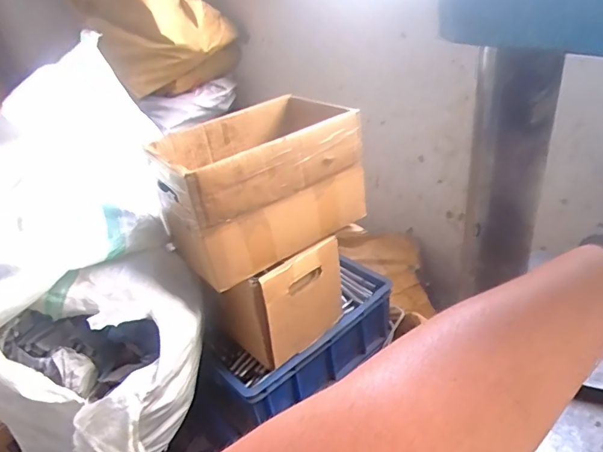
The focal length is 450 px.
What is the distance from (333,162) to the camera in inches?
28.67

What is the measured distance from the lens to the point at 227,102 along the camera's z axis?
1430 mm

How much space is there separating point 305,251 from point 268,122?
0.266m

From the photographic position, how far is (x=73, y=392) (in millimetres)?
650

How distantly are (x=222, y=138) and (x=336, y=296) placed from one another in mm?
355

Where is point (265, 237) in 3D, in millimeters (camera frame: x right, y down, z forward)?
(-56, 18, 694)

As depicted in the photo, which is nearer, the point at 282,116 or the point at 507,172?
the point at 507,172

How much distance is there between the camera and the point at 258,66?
1571 mm

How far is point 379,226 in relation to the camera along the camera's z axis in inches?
54.28

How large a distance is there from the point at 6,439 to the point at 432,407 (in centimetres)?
87.5

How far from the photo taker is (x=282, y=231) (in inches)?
28.06

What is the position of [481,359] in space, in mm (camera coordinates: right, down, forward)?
(91, 67, 227)

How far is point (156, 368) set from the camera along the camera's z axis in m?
0.607

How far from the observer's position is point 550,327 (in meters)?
0.245

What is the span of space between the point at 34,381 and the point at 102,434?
152mm

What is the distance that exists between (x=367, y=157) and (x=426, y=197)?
20.6 centimetres

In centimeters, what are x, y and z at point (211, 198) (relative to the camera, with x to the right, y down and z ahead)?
(-12.3, -3.8, 62.0)

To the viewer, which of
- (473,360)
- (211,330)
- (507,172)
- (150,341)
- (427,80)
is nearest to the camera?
(473,360)

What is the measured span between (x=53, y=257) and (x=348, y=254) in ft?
2.301

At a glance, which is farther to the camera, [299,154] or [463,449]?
[299,154]

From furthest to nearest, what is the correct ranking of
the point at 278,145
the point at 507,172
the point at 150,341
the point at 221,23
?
the point at 221,23, the point at 150,341, the point at 278,145, the point at 507,172

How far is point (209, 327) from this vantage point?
0.833m

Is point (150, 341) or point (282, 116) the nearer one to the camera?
point (150, 341)
